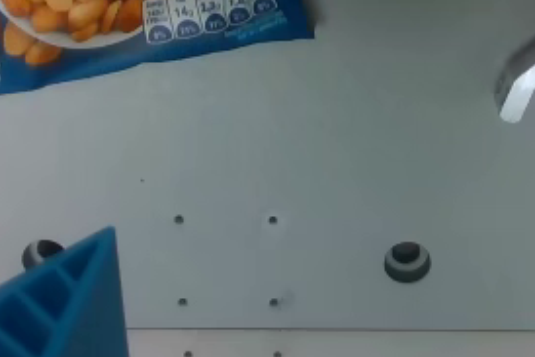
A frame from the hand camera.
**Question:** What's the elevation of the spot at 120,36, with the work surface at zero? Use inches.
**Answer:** About 1.1 inches.

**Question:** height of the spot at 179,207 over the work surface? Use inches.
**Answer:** About 0.0 inches.

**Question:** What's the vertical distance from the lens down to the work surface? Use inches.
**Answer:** About 16.0 inches.

